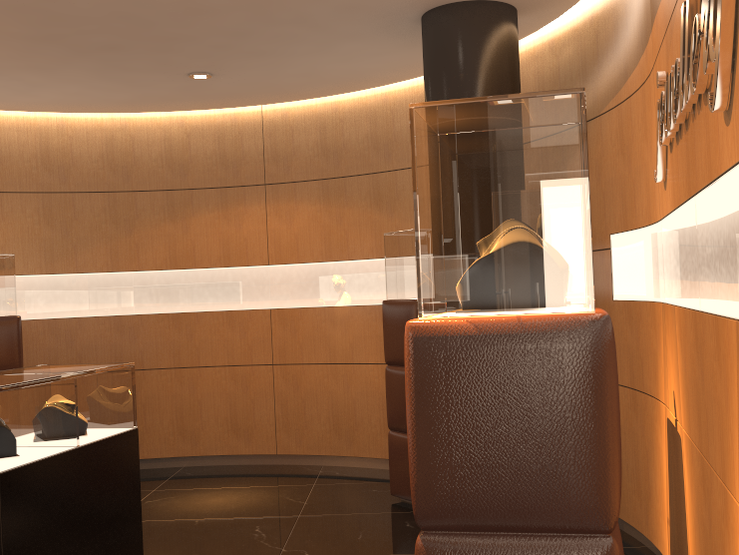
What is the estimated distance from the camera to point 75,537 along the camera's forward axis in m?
4.37

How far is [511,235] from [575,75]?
414 cm

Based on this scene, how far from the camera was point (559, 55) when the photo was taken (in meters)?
6.02

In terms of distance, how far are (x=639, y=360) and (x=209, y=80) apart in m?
4.06

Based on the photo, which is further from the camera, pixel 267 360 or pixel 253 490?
pixel 267 360

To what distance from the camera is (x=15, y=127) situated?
26.2ft

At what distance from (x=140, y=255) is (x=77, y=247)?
0.56 meters

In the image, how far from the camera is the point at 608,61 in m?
5.33

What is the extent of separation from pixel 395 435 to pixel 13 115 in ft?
14.9

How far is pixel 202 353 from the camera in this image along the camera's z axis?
826 cm

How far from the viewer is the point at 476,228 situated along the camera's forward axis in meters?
2.02

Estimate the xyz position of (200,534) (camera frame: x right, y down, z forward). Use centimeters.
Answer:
(-112, 171, 588)

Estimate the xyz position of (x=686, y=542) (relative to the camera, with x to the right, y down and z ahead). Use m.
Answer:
(1.36, 1.13, 3.77)

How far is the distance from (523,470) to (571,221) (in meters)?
0.56

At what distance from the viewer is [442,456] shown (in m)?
2.00

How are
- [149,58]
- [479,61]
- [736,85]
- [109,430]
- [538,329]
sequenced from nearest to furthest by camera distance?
[538,329]
[736,85]
[109,430]
[479,61]
[149,58]

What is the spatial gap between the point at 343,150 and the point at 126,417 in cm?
371

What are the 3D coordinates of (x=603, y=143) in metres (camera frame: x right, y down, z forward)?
(1.45, -0.83, 5.46)

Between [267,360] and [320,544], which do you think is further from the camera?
[267,360]

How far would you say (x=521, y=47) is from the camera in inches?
255

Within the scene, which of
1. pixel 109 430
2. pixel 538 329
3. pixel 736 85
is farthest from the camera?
pixel 109 430

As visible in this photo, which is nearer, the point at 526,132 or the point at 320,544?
the point at 526,132

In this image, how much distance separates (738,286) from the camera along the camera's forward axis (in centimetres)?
233
